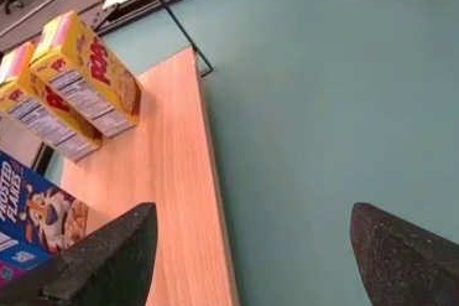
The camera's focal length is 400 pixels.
Looking at this photo, which direction (right or left) should the gripper shift to avoid the small blue cardboard cereal box @ (8, 214)?
Right
Which lateral direction should the yellow box @ (26, 100) be displaced in so that it is horizontally centred in the frame, the camera remaining stationary?
Right
Moving forward 11cm, would the gripper's fingertips go farther than the small blue cardboard cereal box @ (8, 214)? Answer yes or no.
No
